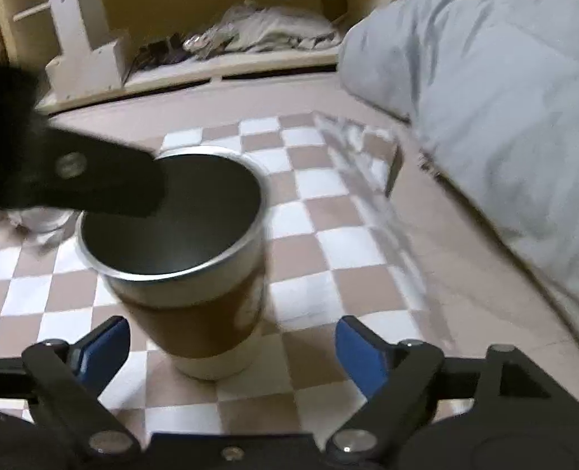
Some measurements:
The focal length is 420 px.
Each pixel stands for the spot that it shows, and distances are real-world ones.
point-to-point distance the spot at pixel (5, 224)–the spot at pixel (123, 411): 23.3 cm
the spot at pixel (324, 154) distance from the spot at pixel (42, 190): 30.5 cm
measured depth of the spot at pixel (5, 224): 31.3 cm
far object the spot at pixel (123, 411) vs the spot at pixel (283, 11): The spot at pixel (283, 11)
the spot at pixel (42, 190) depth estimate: 6.6 cm
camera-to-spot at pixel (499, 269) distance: 36.6 cm
